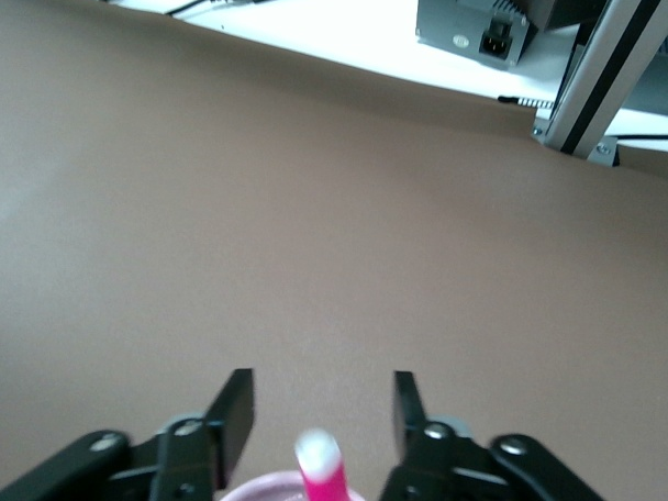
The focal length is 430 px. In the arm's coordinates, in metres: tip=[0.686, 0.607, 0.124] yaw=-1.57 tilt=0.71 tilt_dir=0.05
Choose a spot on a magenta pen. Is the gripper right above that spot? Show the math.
Magenta pen: pixel (320, 467)
Going straight down, the gripper lands at: (346, 444)
Error right in the picture ≈ -0.005 m
Error up in the picture ≈ -0.022 m
Picture right, in the arm's axes = (cos(yaw), sin(yaw)) = (cos(-1.57), sin(-1.57)) = (0.001, -1.000)
Picture up, in the arm's axes = (-sin(yaw), cos(yaw)) = (1.000, 0.001)
Move = error right * picture right + error up * picture up = -0.005 * (0.001, -1.000) + (-0.022) * (1.000, 0.001) = (-0.022, 0.005) m
New position = tip + move = (0.686, 0.607) + (-0.022, 0.005) = (0.664, 0.612) m
Length of the move = sqrt((-0.022)^2 + 0.005^2) = 0.023 m
Lined up (within 0.02 m)? 0.023 >= 0.02, so no
